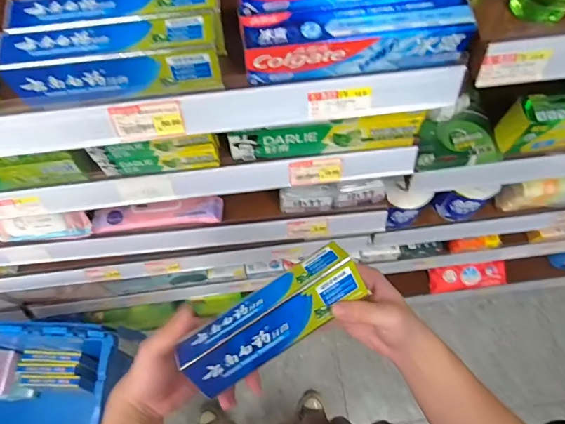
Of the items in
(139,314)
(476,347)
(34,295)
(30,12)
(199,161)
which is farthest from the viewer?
(476,347)

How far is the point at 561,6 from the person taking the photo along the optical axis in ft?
1.39

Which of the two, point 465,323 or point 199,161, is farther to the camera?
point 465,323

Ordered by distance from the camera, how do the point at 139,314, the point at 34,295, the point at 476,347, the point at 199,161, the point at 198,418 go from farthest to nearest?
the point at 476,347 → the point at 198,418 → the point at 139,314 → the point at 34,295 → the point at 199,161

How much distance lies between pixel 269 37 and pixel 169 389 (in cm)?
34.8

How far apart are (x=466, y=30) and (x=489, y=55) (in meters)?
0.04

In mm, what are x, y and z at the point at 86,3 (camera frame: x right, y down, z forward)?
(-179, -188, 392)

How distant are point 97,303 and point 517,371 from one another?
1593mm

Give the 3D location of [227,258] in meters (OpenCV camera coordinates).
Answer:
(-0.147, 0.124, 1.099)

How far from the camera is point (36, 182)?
1.775ft

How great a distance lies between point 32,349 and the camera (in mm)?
1037

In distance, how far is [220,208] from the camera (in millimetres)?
721

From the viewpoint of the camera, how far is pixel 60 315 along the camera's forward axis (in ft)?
4.05

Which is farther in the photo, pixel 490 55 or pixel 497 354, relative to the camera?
pixel 497 354

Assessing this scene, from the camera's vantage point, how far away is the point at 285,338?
406 mm

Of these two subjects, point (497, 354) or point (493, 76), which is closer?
point (493, 76)

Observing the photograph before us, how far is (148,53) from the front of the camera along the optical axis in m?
0.36

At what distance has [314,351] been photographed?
62.64 inches

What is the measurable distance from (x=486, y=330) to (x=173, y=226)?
147.0 centimetres

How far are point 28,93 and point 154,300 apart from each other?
0.90 metres

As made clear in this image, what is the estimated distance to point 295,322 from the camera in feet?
1.32

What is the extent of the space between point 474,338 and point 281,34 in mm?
1664

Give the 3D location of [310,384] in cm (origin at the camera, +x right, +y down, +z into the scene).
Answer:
(10.7, 66.8, 159.5)
